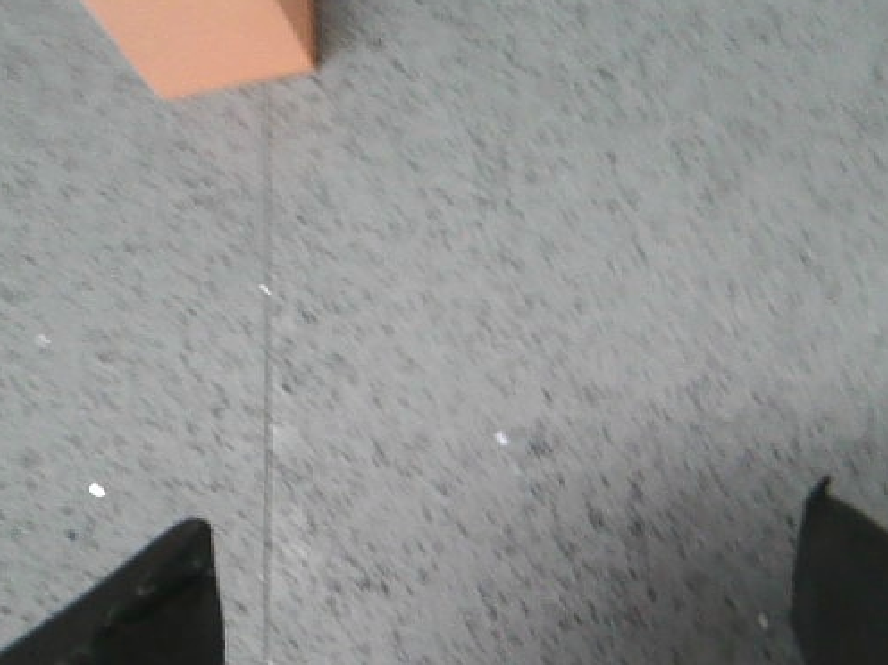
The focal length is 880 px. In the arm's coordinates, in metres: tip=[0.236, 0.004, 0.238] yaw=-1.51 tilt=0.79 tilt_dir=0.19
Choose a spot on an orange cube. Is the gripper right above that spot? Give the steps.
Orange cube: at (201, 2)
Going straight down, the gripper lands at: (579, 655)
Gap right in the picture: about -0.111 m
Gap up in the picture: about 0.201 m
Picture right, in the arm's axes = (cos(yaw), sin(yaw)) = (cos(-1.51), sin(-1.51)) = (0.061, -0.998)
Picture up, in the arm's axes = (-sin(yaw), cos(yaw)) = (0.998, 0.061)
Move = gap right * picture right + gap up * picture up = -0.111 * (0.061, -0.998) + 0.201 * (0.998, 0.061) = (0.194, 0.123) m
Goal = tip + move = (0.236, 0.004) + (0.194, 0.123) = (0.430, 0.127) m
Distance to move = sqrt(0.194^2 + 0.123^2) = 0.230 m
Lined up (within 0.02 m)? 0.230 >= 0.02, so no
